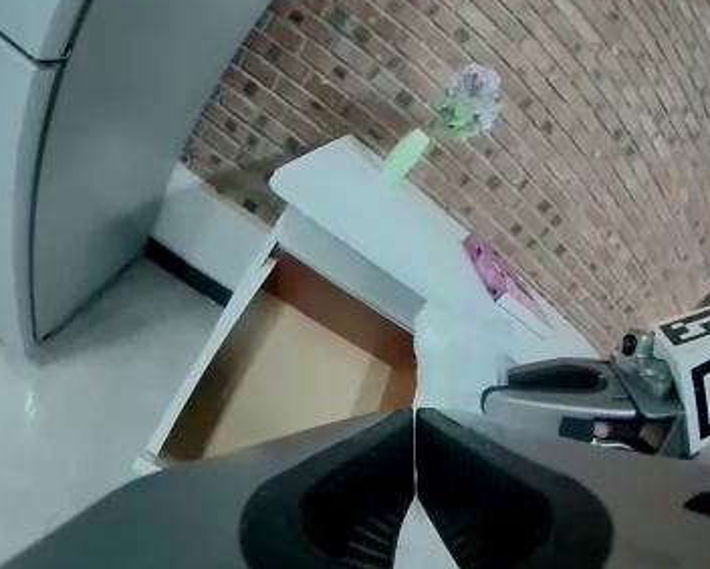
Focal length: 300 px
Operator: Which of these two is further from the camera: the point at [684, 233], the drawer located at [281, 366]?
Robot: The point at [684, 233]
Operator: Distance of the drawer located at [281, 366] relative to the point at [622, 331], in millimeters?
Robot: Approximately 1594 millimeters
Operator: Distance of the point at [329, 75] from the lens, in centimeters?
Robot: Approximately 77.1 centimeters
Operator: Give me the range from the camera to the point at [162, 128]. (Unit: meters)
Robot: Approximately 0.674 meters
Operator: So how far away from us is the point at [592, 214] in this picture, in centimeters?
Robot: Approximately 88.9 centimeters
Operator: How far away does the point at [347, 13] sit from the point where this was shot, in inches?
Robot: Approximately 26.5 inches
